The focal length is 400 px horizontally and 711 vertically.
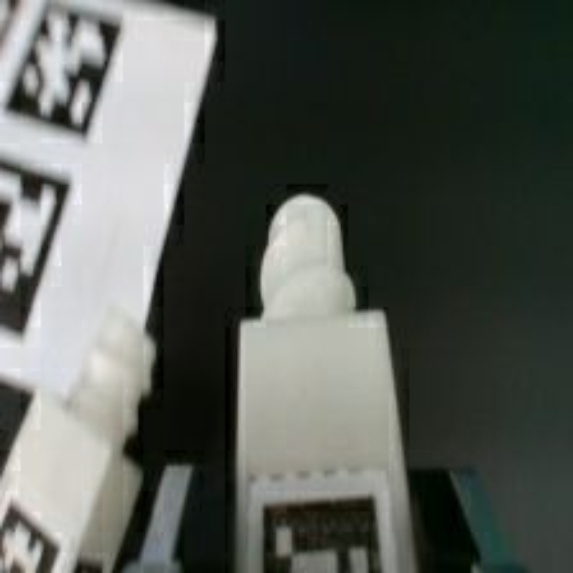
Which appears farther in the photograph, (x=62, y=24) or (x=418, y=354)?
(x=62, y=24)

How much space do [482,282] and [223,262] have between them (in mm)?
115

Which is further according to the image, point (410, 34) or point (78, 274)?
point (410, 34)

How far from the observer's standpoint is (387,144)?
0.197m

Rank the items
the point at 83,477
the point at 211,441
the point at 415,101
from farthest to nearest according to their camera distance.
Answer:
the point at 415,101 > the point at 211,441 > the point at 83,477

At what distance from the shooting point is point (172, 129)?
20.0cm

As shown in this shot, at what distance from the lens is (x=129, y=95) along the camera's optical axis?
20.6 centimetres

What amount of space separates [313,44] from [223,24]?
0.160ft

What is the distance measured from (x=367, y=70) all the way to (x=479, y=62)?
0.058m

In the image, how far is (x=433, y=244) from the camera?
0.601 ft

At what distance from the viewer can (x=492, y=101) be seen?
0.204m

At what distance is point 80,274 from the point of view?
18.0cm

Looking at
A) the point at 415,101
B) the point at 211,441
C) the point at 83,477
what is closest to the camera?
the point at 83,477

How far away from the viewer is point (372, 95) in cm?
20.5

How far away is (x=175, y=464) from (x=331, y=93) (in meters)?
0.124

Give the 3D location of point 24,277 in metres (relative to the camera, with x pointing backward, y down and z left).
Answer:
(-0.180, -0.001, 0.118)

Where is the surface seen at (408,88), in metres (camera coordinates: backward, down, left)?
(-0.206, -0.055, -0.060)

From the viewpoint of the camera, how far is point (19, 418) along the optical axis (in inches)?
6.45

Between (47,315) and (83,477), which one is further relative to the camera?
(47,315)

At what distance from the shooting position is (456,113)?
0.662 ft

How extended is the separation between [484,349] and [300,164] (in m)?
0.094

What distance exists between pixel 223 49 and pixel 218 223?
6.0cm

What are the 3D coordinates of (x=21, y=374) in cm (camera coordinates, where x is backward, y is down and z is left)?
(-16.8, 2.2, 11.2)
